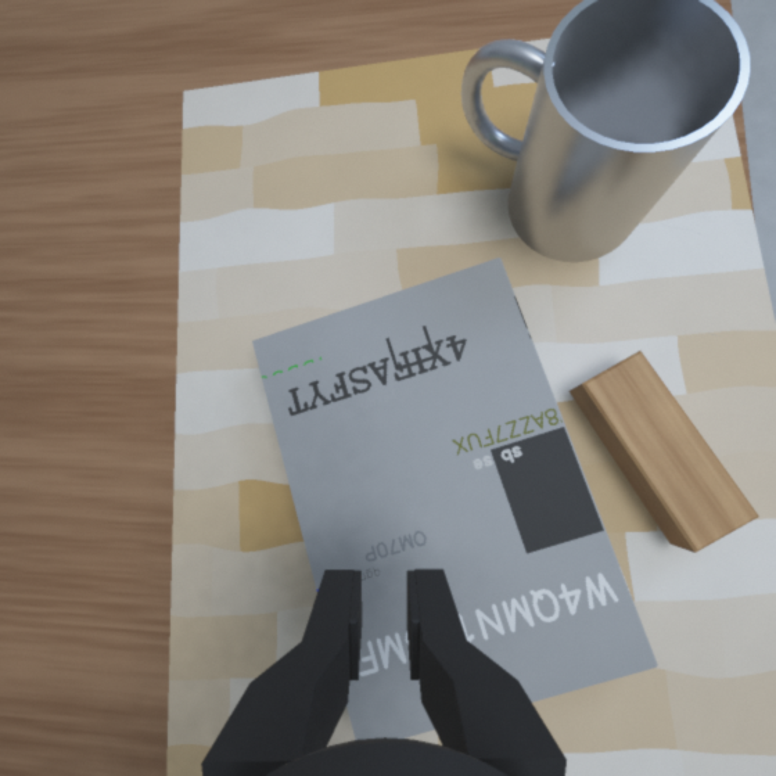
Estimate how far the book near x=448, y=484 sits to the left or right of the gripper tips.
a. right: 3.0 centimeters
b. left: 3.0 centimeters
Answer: a
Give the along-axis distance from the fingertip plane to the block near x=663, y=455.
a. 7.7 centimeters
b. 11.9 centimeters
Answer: a
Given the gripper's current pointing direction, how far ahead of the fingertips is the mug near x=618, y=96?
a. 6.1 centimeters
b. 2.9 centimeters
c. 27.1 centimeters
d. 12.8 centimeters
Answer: d
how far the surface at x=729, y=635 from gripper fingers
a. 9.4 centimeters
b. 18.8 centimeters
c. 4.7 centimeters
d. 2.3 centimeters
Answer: b
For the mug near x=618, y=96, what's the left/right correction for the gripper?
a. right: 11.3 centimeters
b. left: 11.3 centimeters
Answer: a
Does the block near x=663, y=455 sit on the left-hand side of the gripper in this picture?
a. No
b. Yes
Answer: a
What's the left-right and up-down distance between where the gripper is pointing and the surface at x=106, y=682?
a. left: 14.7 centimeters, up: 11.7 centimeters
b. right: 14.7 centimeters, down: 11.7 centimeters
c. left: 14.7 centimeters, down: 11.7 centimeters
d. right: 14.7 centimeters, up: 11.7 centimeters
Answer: c
